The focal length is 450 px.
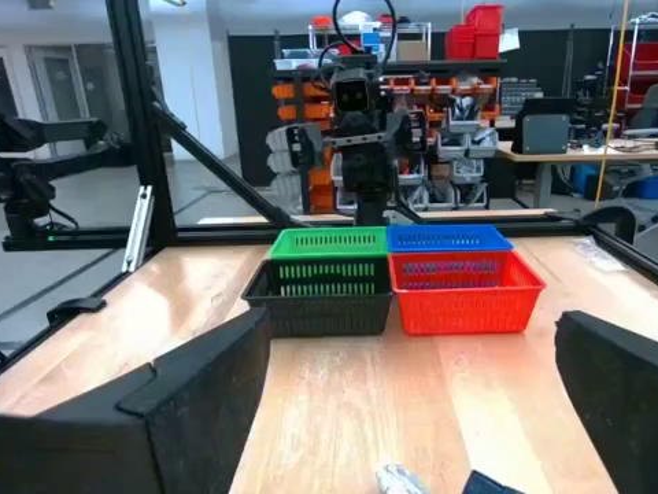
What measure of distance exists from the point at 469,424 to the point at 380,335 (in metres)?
0.15

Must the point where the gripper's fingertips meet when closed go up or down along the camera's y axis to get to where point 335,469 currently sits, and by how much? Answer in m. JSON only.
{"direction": "down", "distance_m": 0.131}

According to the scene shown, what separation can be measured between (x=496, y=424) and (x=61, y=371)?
1.302 feet

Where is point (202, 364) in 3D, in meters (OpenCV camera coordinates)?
(-0.021, 0.020, 0.076)

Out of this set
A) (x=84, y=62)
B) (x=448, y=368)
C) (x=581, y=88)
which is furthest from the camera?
(x=84, y=62)

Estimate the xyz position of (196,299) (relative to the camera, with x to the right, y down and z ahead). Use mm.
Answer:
(-165, 67, 575)

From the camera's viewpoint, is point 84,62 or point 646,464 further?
point 84,62

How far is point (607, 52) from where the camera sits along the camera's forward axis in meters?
3.71

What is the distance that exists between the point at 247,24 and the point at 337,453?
4.45 meters

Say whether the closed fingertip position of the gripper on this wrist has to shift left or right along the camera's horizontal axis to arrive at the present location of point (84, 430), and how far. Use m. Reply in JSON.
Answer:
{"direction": "left", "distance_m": 0.046}

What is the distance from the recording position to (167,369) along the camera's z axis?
0.07 metres

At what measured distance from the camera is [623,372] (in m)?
0.08

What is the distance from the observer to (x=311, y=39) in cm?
339.8

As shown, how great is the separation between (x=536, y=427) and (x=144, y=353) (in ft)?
1.21

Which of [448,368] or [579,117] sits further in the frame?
[579,117]

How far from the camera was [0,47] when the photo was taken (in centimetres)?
446.7

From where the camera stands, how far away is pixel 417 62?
7.190 feet

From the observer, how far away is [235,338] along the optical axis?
8.8 centimetres

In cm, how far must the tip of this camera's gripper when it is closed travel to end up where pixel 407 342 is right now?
34.9

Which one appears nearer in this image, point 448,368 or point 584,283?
point 448,368

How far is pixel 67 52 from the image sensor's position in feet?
14.71

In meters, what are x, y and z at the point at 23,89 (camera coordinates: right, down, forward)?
(-2.960, -1.530, 4.590)

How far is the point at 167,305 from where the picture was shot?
0.56 metres

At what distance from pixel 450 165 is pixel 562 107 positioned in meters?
0.60

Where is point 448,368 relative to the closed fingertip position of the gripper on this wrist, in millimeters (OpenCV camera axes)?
(89, 91, 288)

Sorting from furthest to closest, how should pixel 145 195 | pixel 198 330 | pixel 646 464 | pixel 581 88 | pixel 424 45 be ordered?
1. pixel 581 88
2. pixel 424 45
3. pixel 145 195
4. pixel 198 330
5. pixel 646 464

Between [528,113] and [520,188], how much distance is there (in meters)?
1.49
